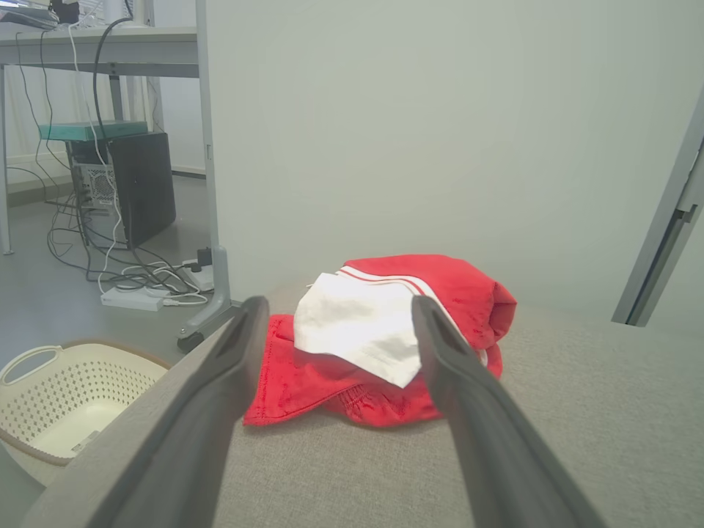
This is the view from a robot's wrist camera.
> what is distance of the garment at <383, 336> to the camera
Answer in cm.
26.3 cm
> Roughly how far is the surface at <650, 400> from the garment at <383, 336> in the actual scene, in cm?
25.8 cm
> how far between the surface at <496, 268> and the surface at <91, 320>
Answer in cm.
113.2 cm
> Estimate depth: the surface at <650, 400>. Answer in cm.
31.1 cm
> From the surface at <460, 256>, how far is the surface at <411, 108>, in cm?
31.4 cm
> What distance separates the surface at <91, 320> from the camera, in cm?
104.4 cm
